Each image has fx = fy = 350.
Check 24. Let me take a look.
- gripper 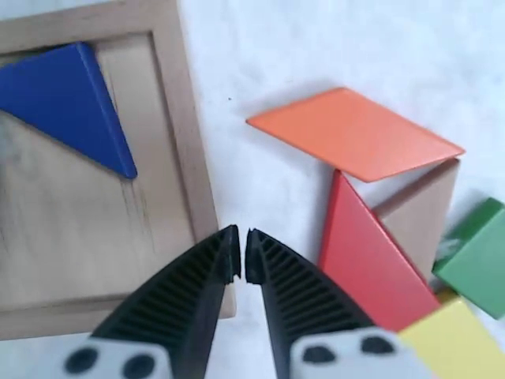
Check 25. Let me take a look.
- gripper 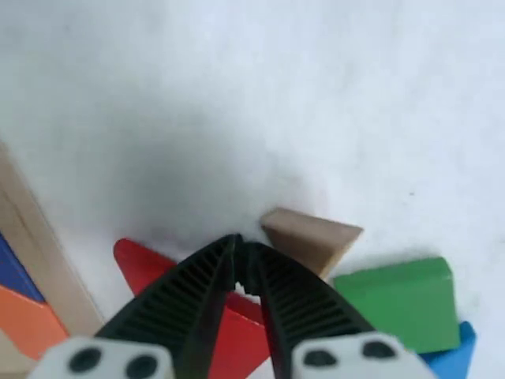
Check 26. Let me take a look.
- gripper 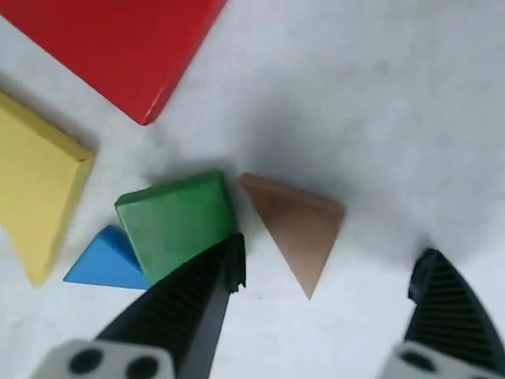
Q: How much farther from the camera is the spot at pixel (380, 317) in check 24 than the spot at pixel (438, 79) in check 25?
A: 4.2 cm.
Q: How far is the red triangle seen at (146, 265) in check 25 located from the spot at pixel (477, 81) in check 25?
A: 12.7 cm.
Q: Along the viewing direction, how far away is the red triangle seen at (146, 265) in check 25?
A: 13.8 cm.
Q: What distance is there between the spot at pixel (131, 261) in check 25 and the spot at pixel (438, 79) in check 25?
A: 12.2 cm.
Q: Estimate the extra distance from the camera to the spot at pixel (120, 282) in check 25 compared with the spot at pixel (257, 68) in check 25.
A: 5.0 cm.
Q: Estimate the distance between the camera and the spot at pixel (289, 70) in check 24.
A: 12.7 cm.
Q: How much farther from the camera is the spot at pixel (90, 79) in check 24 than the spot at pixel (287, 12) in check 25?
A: 2.6 cm.
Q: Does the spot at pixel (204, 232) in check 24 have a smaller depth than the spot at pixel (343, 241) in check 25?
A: No.
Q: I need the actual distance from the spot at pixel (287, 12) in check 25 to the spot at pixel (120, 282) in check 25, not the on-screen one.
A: 12.5 cm.
